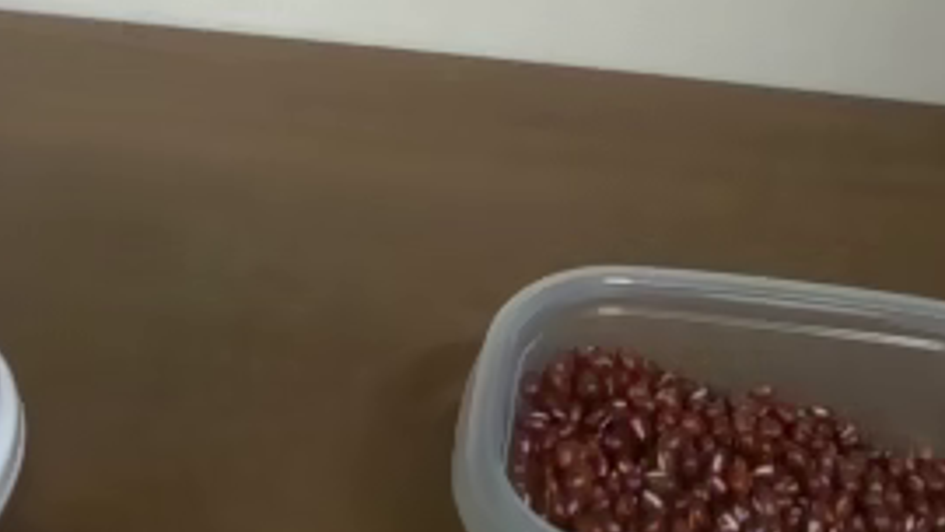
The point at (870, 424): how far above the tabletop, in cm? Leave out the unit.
4.0
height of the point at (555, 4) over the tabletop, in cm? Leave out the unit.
3.5
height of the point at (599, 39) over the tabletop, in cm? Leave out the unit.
1.8
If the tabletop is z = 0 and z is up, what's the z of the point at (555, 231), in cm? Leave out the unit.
0.0
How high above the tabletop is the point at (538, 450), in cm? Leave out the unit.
5.9
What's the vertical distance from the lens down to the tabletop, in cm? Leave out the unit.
25.0
